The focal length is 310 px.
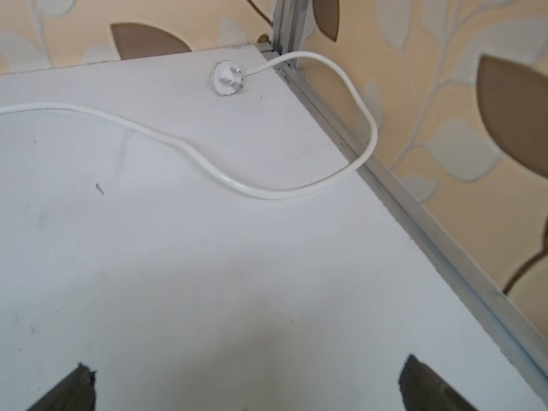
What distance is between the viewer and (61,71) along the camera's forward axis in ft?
1.161

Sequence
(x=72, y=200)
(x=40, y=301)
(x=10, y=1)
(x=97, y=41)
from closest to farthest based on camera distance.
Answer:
(x=40, y=301), (x=72, y=200), (x=10, y=1), (x=97, y=41)

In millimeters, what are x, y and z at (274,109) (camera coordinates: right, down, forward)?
(0, -106, 369)

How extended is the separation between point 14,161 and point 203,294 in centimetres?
21.0

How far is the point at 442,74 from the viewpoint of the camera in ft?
0.880

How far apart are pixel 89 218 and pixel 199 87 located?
207 millimetres

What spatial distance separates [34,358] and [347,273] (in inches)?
8.25

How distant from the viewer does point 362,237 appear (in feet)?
0.884

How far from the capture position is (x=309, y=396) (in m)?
0.182

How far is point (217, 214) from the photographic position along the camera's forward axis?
0.832 ft

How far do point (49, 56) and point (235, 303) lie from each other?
390 millimetres

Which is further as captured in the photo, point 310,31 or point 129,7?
point 129,7

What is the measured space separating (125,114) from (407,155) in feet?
0.947

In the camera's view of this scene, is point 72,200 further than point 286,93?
No

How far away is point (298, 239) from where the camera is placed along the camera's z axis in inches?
9.98

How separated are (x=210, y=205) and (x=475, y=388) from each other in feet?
0.702

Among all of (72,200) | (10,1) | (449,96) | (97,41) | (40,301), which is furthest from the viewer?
(97,41)

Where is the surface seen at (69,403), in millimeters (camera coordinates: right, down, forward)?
(-55, 50, 79)

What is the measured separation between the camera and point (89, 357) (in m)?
0.173

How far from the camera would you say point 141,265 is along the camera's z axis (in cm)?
21.4

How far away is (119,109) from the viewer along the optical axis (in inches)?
12.69

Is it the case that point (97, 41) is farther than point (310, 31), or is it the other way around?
point (97, 41)

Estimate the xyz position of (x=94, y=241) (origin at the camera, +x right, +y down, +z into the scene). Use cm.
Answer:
(-13.4, 2.5, 22.0)
